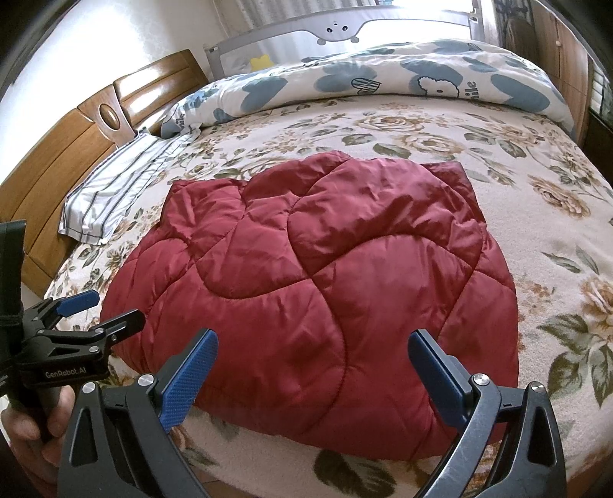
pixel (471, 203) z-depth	8in
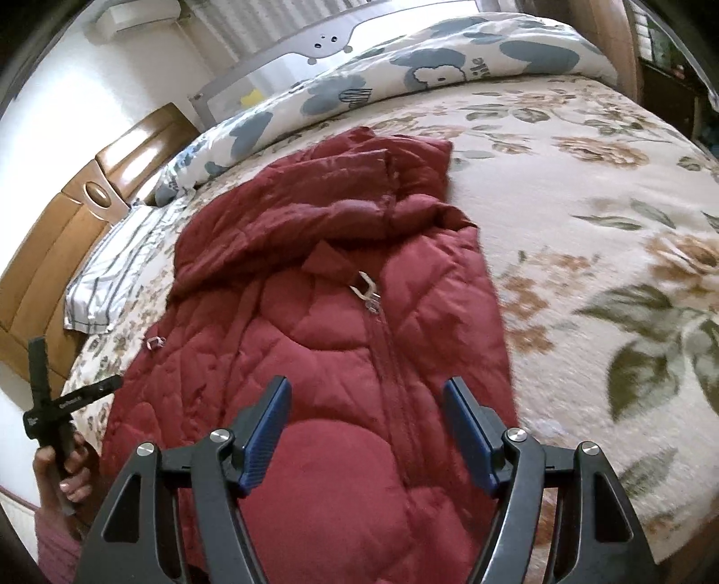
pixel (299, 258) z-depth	11in
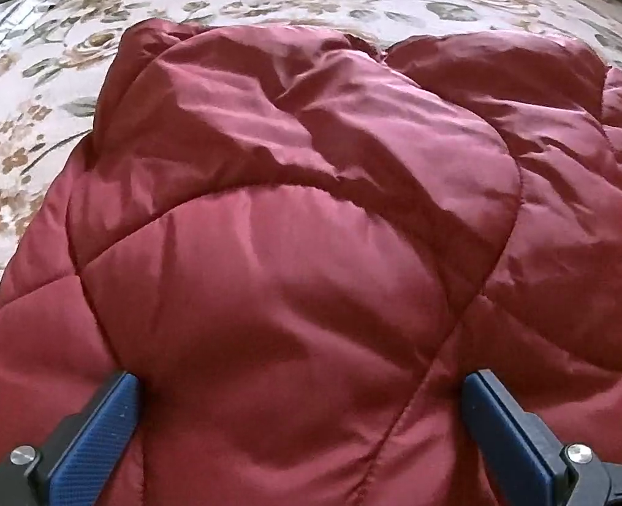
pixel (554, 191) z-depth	5in
